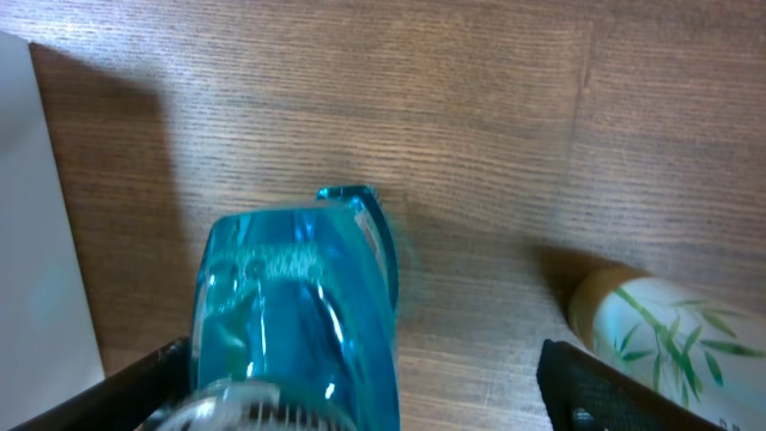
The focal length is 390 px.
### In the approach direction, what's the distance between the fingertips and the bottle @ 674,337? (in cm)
Estimated 3.1 centimeters.

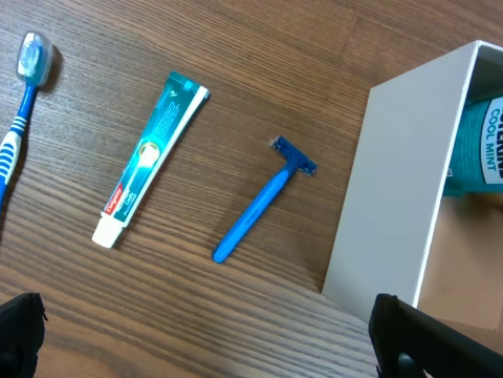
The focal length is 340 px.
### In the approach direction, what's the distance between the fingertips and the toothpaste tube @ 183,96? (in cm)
Estimated 19.6 centimeters.

